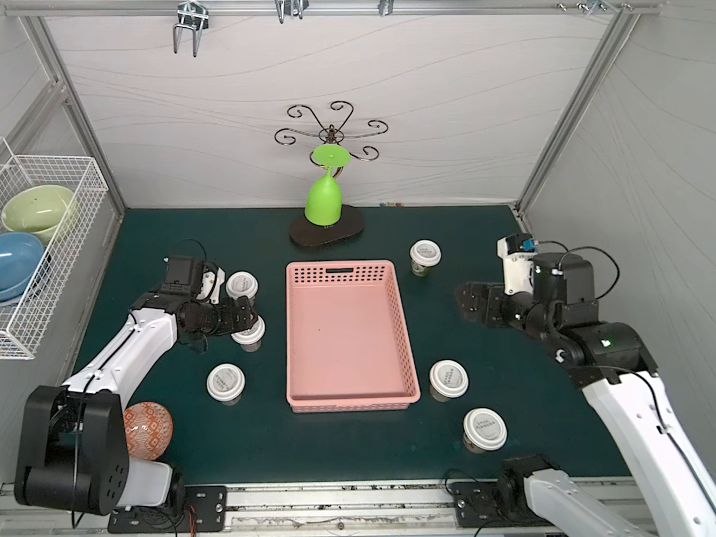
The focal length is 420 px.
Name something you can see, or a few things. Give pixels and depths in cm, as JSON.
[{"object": "dark oval stand base", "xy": [304, 234], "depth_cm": 117.0}, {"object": "single metal hook", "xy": [386, 2], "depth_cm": 79.7}, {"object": "bronze scroll stand rod", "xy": [336, 138], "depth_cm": 93.9}, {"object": "aluminium base rail", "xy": [249, 507], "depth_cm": 76.3}, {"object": "green upside-down wine glass", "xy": [323, 198], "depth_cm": 92.4}, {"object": "aluminium top rail", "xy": [11, 2], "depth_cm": 78.6}]
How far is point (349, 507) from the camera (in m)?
0.763
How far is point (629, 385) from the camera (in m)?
0.456
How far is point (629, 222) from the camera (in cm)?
86.4
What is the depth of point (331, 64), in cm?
94.2
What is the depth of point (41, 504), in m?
0.432
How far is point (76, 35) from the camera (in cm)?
89.4
